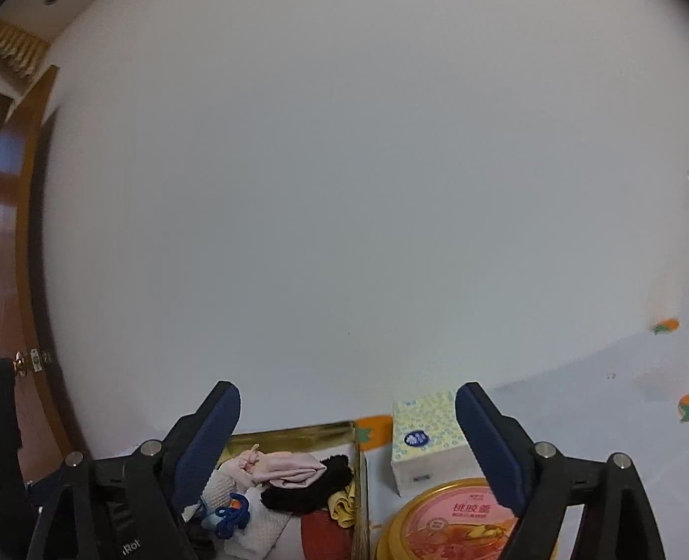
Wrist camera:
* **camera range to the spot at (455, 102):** 0.414 m
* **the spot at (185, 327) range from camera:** 0.490 m
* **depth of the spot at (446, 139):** 0.421 m
